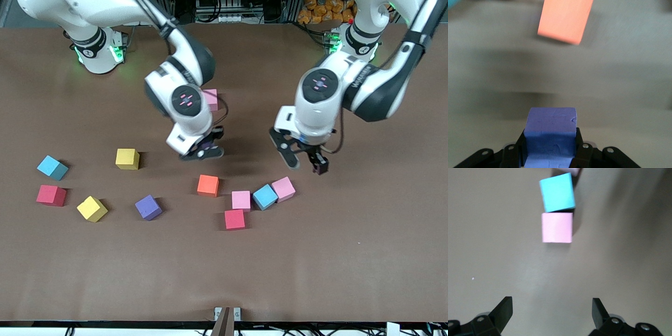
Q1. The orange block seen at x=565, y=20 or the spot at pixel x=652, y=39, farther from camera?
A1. the spot at pixel x=652, y=39

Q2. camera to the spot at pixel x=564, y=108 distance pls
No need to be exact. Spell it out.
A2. eighteen centimetres

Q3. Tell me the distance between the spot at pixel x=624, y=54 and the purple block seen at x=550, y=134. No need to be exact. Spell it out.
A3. twenty centimetres

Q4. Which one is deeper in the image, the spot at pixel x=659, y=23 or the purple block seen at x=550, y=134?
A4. the spot at pixel x=659, y=23

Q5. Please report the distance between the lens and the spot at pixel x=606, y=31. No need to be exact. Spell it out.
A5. twenty-four centimetres

